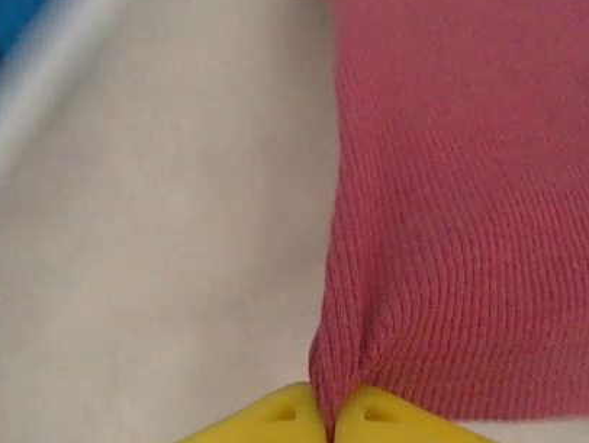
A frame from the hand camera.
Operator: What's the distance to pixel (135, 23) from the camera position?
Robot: 14.1 inches
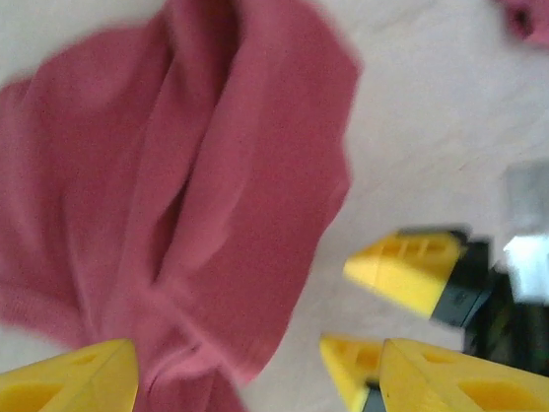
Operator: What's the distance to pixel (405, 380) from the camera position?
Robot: 3.2 inches
